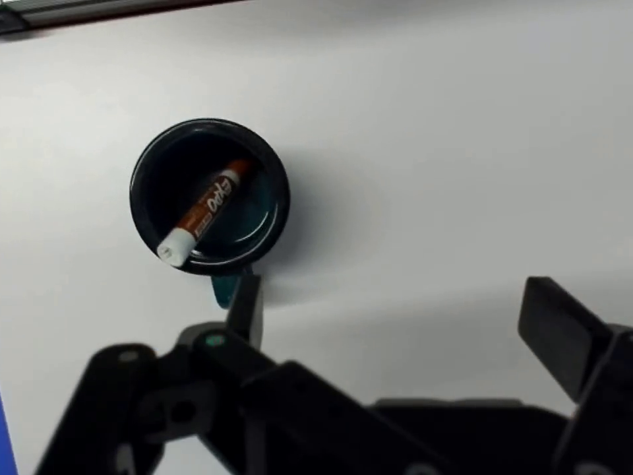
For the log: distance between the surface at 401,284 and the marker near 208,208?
18.9 centimetres
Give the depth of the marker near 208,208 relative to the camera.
About 32.7 centimetres from the camera.
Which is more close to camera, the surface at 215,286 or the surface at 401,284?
That would be the surface at 215,286.
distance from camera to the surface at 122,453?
Depth: 8.1 centimetres.
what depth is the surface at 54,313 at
Its depth is about 40.5 centimetres.
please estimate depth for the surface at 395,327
Maybe 43.0 centimetres.
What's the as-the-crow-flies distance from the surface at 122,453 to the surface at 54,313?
I get 37.8 centimetres.
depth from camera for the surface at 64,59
Somewhere near 39.1 centimetres.
